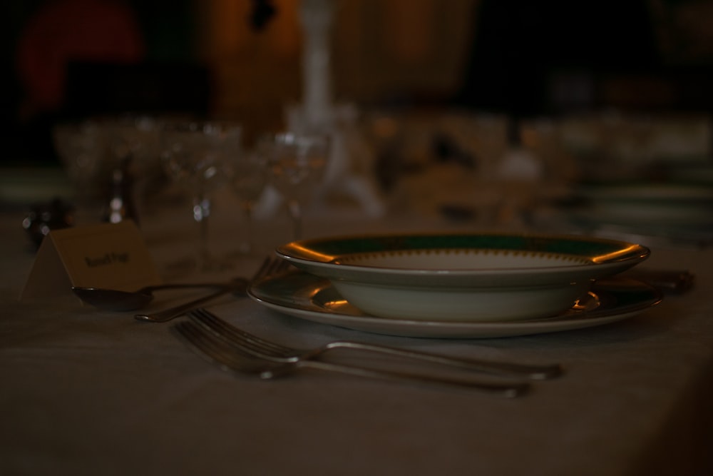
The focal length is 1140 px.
[request] Could you tell me how far apart the silver spoon at (137, 295) and the white dinner plate at (345, 314) really are? Measure in centimeters. Just the number.
[reply] 17.0
[request] Held next to each other, which is bigger, the silver fork at (314, 354) or the wine glass at (200, 170)?
[reply] silver fork
[request] How far off is the wine glass at (200, 170) from whoever took this picture? Measure in centimeters. Just the number.
[reply] 95.1
[request] How much distance separates the camera from the silver fork at (314, 354)? Measure in centimeters. Just the number.
[reply] 62.7
[request] I need the length of the white dinner plate at (345, 314). Measure in centimeters. Just the number.
[reply] 25.2
